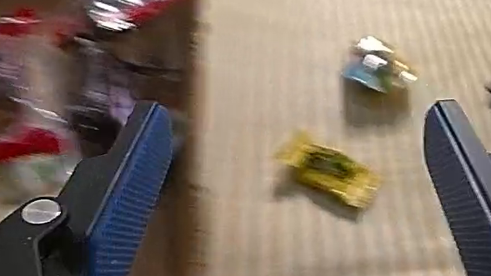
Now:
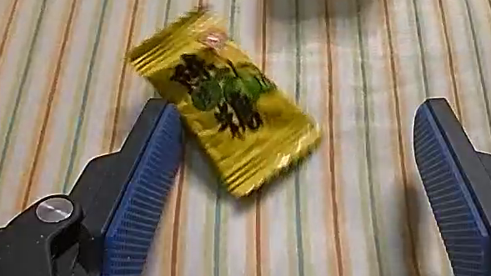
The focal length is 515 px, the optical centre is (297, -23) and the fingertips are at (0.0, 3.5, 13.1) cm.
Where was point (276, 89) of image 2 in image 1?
[357, 160]
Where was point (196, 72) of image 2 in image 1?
[316, 157]
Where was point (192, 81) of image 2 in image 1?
[314, 161]
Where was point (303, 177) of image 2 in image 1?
[374, 202]
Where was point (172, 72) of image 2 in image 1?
[304, 159]
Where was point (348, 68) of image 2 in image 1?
[392, 150]
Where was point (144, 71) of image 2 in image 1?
[289, 160]
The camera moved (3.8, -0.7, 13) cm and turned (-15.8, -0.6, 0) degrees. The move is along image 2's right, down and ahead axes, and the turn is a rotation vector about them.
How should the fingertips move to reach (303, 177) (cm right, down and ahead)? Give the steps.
In image 1: (374, 202)
Lens distortion: too large to triangulate
Estimated depth ≈ 12.0 cm
Right of the camera ≈ 0.1 cm
Down from the camera ≈ 4.9 cm
Offset = (right, down, depth) − fingertips = (0.1, 4.9, 12.0) − (0.0, 3.5, 13.1) = (0.1, 1.4, -1.1) cm
Would the fingertips close on that exact spot? maybe
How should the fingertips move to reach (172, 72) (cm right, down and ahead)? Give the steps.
In image 1: (304, 159)
Lens distortion: small
Without the rotation = (304, 159) rotated by (15.8, 0.6, 0) degrees = (309, 10)
Disparity in x = 309 − 172 = 137 px
Pixels from centre = 309 − 297 = 12 px
Depth = (focal length × move right − pixels from centre × move ahead) ÷ disparity = (515 × 3.8 − 12 × 13) ÷ 137 = (1957 − 156) ÷ 137 = 1801 ÷ 137 = 13.1 cm
Right of the camera = (x − centre x) × depth ÷ focal length = (172 − 297) × 13.1 ÷ 515 = -3.2 cm
Down from the camera = (y − centre y) × depth ÷ focal length = (72 − (-23)) × 13.1 ÷ 515 = 2.4 cm
Offset = (right, down, depth) − fingertips = (-3.2, 2.4, 13.1) − (0.0, 3.5, 13.1) = (-3.2, -1.1, 0.0) cm
Would the fingertips close on that exact spot? maybe
